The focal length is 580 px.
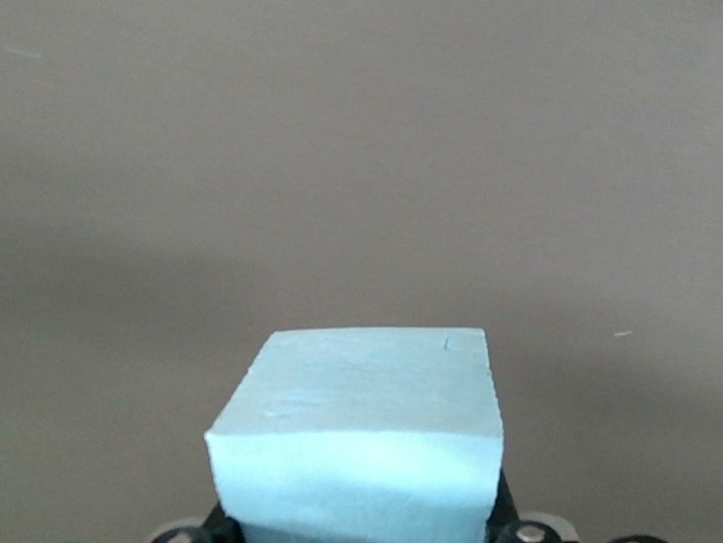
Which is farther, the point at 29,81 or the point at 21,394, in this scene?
the point at 21,394

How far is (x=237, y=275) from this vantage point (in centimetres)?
40.3

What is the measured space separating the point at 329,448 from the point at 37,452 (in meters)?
0.425

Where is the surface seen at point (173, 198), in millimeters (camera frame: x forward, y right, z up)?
(392, -123, 48)

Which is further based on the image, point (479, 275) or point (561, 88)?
point (479, 275)

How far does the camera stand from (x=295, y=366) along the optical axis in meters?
0.140

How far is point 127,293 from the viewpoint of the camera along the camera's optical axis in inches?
16.22

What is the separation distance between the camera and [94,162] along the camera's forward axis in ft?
1.277

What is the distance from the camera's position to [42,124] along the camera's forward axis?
1.265 feet

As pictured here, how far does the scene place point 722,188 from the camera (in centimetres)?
36.1

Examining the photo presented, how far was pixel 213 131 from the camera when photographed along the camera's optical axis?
1.240ft

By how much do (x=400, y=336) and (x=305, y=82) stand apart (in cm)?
25.6

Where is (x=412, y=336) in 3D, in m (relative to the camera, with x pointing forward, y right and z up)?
(0.153, 0.014, -0.017)

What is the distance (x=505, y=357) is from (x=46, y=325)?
1.066 ft

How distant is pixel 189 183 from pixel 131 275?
7.8 cm

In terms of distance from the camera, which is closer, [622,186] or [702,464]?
[622,186]

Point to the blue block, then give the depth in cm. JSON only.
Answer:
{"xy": [363, 444], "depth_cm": 11.4}

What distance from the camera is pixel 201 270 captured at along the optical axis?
15.88 inches
